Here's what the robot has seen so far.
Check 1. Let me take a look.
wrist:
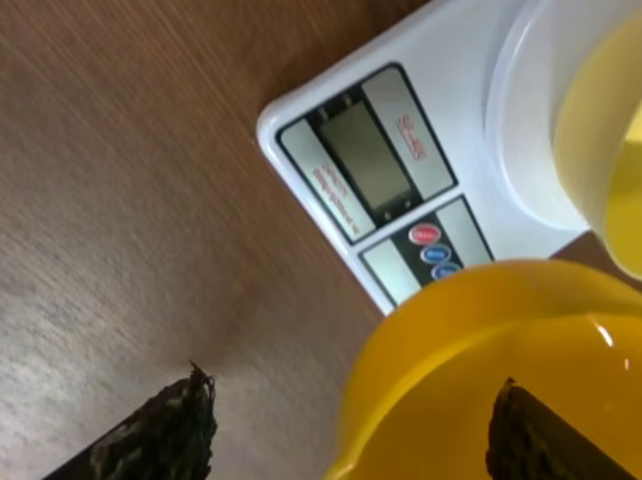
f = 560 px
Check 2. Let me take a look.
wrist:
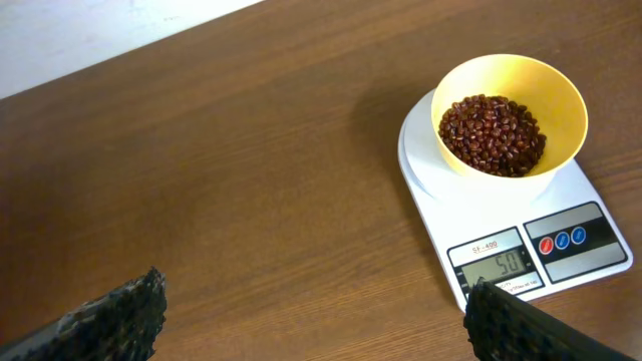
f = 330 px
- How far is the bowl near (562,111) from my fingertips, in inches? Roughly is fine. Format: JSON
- {"answer_in": 12}
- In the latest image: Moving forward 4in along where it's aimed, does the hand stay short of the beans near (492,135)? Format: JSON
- {"answer": true}
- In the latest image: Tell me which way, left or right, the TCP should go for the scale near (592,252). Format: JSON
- {"answer": "right"}
